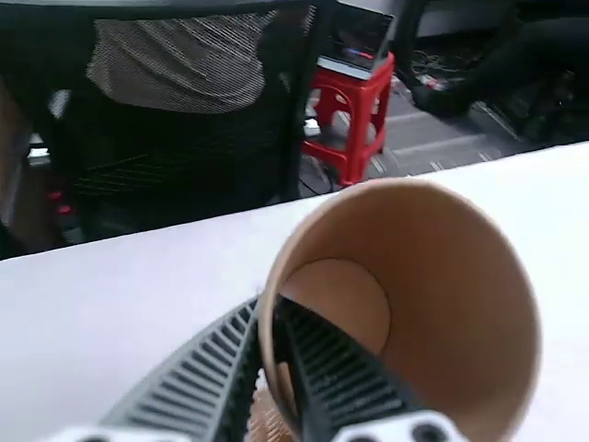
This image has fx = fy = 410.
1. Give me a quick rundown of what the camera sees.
A brown cup is held close to the camera between two dark ribbed gripper fingers, over a white tabletop. Behind the table there's a dark mesh-backed chair and a red plastic stool with a dark device on it. Some cables are lying on the grey floor further back.
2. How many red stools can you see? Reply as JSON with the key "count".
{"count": 1}
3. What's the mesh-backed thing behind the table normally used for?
Sitting on
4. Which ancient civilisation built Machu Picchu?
Machu Picchu was built by the Inca.
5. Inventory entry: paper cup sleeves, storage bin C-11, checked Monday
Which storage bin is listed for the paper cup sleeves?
The paper cup sleeves are listed in storage bin C-11.
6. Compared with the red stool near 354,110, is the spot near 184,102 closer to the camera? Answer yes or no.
yes
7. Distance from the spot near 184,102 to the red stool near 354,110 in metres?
0.88
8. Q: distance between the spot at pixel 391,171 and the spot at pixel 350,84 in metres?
0.48
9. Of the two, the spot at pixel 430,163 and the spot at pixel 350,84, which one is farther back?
spot at pixel 430,163
